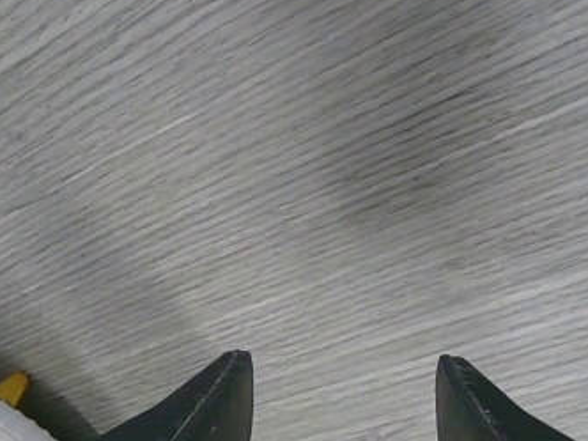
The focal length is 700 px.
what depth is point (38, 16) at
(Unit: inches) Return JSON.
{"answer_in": 7.0}
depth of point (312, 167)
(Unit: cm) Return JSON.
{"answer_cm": 17.1}
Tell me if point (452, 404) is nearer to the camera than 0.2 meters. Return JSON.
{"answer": true}
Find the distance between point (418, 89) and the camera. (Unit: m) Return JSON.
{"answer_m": 0.156}
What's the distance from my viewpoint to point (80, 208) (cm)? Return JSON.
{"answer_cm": 19.7}
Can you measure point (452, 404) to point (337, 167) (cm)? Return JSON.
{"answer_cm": 7.0}
